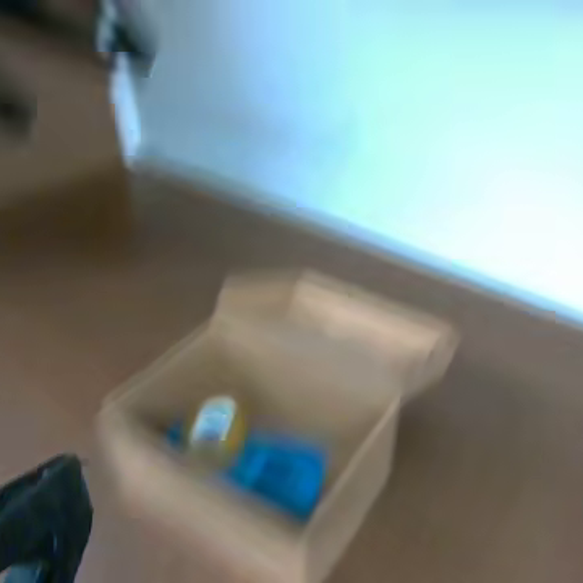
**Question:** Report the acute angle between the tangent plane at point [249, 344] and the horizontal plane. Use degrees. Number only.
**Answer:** 85

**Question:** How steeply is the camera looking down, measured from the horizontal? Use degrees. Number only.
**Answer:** 37

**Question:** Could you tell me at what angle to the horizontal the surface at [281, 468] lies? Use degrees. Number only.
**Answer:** 9

